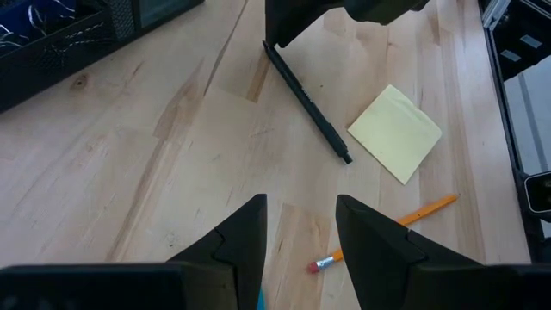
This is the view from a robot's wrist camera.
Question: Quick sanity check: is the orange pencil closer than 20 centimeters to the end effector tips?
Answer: yep

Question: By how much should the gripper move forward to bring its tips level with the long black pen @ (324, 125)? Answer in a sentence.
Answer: For the fingertips to be even with the long black pen, the arm must advance 15.6 centimeters.

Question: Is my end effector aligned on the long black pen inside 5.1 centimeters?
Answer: yep

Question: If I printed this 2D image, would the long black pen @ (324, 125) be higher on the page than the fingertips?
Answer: Yep.

